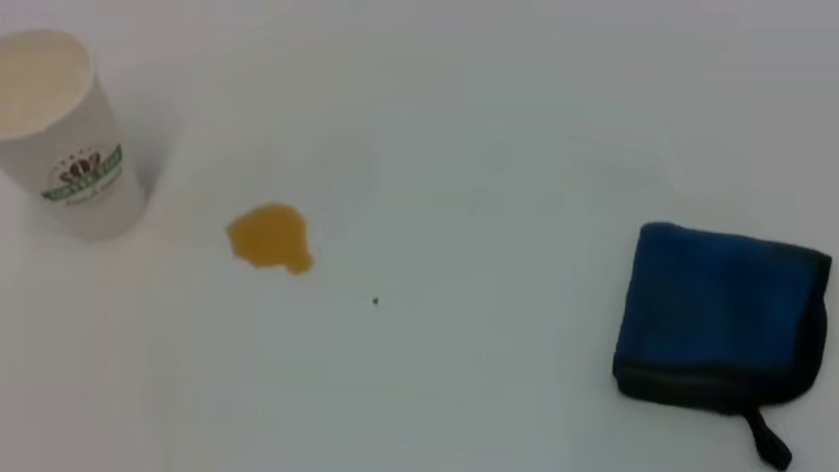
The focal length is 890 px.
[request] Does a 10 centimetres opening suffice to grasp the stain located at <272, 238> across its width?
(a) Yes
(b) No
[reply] (a)
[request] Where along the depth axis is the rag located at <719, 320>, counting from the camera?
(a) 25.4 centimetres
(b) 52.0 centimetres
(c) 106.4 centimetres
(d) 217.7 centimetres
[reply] (b)
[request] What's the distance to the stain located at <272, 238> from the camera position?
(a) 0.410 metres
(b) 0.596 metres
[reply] (b)
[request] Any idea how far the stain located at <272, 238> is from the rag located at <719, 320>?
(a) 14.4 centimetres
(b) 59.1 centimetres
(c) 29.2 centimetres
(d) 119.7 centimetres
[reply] (c)
